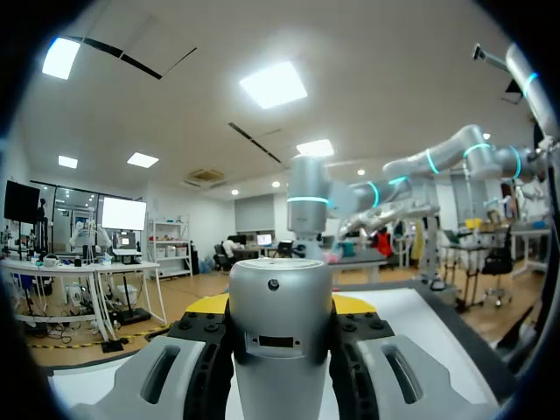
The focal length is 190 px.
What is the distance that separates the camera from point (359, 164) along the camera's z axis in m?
3.935

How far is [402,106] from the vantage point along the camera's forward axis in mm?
1877

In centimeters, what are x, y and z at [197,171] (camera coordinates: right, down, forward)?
(-201.8, -105.0, 388.5)

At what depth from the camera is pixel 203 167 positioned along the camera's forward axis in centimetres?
376.9

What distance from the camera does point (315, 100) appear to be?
2008mm

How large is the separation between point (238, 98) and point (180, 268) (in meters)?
4.392

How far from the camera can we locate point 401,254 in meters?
4.092

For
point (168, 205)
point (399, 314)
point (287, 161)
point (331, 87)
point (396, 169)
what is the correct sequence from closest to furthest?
1. point (399, 314)
2. point (396, 169)
3. point (331, 87)
4. point (287, 161)
5. point (168, 205)

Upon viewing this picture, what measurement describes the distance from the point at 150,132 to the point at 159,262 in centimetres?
318.7

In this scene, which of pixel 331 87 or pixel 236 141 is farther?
pixel 236 141

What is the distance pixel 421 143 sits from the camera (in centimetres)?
277.5

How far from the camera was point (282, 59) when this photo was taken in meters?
1.344

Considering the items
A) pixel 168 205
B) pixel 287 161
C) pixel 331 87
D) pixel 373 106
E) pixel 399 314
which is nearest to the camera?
pixel 399 314

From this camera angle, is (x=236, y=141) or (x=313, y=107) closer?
(x=313, y=107)

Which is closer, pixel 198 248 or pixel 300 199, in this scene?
pixel 300 199

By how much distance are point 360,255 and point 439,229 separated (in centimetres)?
362.7

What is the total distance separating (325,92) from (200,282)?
434.7 cm

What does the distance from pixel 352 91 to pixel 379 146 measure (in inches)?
67.27

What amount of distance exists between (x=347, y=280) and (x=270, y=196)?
3.359 m

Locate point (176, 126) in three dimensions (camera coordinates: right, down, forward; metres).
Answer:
(-1.609, -1.341, 2.188)

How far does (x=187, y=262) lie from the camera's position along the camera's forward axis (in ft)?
14.737

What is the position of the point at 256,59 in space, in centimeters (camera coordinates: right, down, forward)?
(-27.1, -154.3, 133.0)

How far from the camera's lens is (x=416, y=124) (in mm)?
2230
